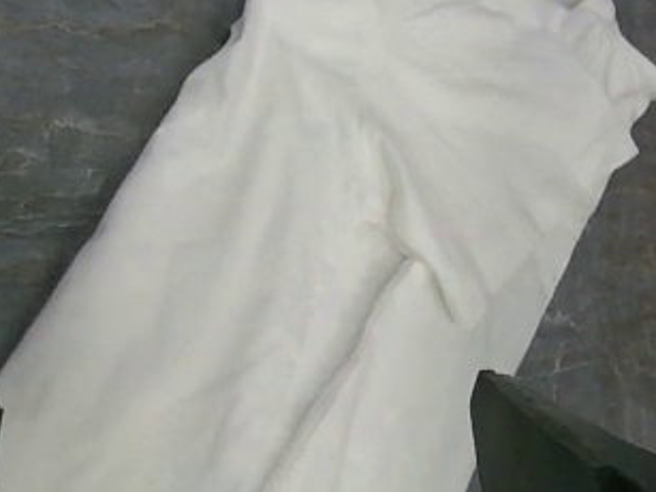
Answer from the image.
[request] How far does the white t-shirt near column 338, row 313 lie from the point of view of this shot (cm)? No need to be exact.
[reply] About 43 cm.
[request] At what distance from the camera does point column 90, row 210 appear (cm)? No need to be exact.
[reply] About 38 cm.
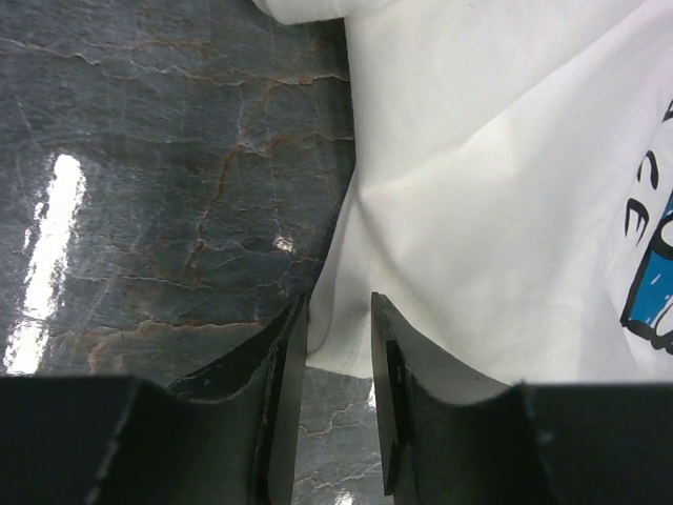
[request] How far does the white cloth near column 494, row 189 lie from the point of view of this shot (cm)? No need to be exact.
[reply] About 16 cm.
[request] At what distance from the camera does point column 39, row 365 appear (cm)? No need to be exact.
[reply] About 12 cm.
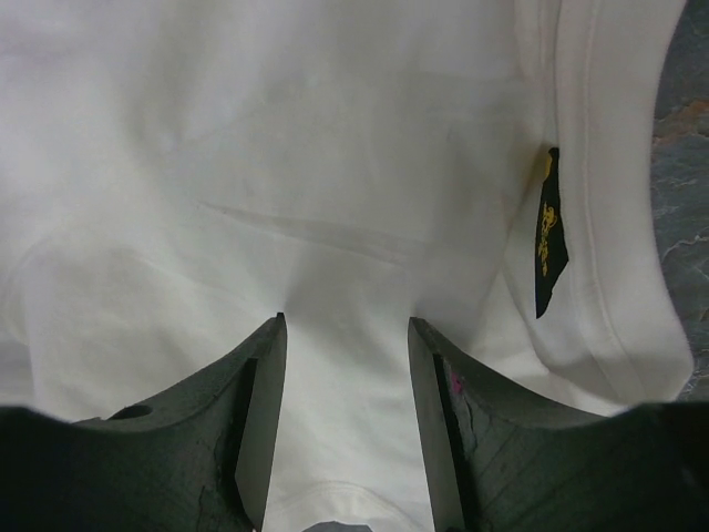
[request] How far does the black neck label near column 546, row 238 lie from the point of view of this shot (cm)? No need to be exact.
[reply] About 13 cm.
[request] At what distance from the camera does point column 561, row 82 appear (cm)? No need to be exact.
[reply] About 12 cm.
